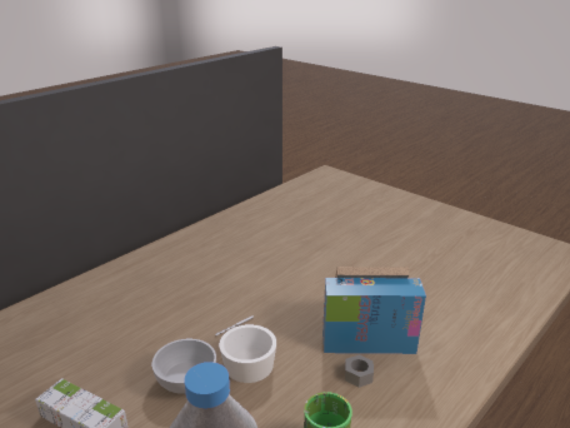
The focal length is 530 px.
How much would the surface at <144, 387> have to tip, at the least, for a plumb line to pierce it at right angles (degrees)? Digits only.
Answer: 0
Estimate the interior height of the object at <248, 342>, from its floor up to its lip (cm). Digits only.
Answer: 3.1
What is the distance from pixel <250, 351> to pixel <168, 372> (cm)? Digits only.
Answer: 10.2
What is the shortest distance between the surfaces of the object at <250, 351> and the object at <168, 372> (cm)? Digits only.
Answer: 0.6
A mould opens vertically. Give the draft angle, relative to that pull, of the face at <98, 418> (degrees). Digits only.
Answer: 90
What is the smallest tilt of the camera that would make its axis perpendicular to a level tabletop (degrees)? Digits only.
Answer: 63
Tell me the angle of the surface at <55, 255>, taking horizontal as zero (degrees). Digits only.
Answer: 90
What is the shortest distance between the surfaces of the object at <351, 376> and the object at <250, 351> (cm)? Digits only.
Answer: 8.3
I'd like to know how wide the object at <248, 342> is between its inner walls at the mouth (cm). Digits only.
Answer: 5.8
